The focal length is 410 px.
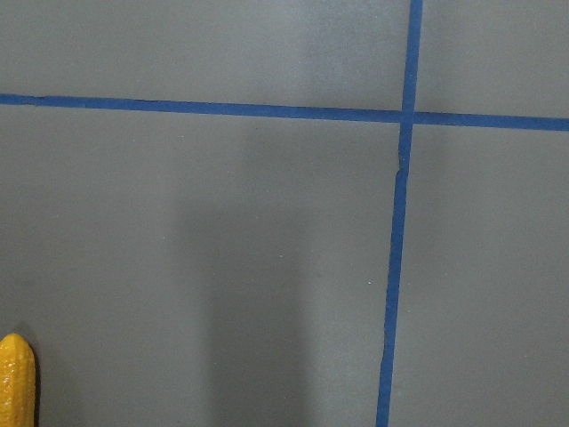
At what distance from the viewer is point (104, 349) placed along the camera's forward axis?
0.375m

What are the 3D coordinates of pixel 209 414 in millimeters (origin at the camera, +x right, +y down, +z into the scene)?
(-68, 179, 364)

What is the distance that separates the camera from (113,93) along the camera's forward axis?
37.0 centimetres

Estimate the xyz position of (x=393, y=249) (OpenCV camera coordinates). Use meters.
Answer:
(0.090, 0.031, 0.343)

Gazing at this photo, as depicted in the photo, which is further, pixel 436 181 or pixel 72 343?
pixel 72 343

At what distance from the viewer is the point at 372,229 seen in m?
0.345

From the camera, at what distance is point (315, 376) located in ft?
1.157

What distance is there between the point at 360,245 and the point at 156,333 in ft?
0.646

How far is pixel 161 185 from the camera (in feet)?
1.201

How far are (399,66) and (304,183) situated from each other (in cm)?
12.4

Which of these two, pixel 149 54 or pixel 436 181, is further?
pixel 149 54

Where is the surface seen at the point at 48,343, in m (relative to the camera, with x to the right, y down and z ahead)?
(-0.221, 0.123, 0.382)

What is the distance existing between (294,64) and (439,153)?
142 millimetres

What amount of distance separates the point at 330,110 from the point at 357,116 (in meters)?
0.024

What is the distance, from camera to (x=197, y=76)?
0.360 m

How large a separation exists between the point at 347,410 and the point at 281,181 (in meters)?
0.204

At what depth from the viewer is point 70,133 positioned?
14.79 inches

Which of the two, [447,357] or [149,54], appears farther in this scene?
[149,54]

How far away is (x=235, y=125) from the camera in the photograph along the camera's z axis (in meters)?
0.357

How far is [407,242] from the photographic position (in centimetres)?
34.2

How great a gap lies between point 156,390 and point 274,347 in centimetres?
11.6
